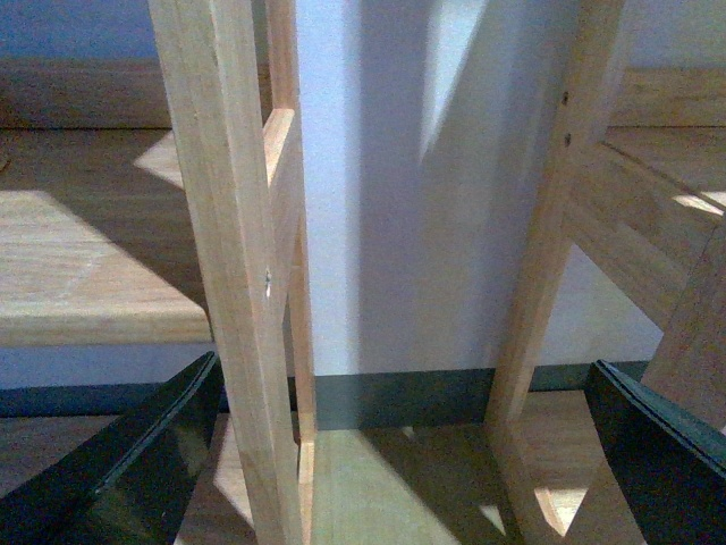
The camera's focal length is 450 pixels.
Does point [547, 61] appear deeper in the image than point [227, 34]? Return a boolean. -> True
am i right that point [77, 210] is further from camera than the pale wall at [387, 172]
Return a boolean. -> False
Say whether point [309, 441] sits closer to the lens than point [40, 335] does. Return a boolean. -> False
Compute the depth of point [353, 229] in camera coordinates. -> About 51.7 centimeters.
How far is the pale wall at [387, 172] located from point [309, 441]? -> About 38.9 centimeters.
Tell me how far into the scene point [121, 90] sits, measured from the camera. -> About 41.5 centimeters.
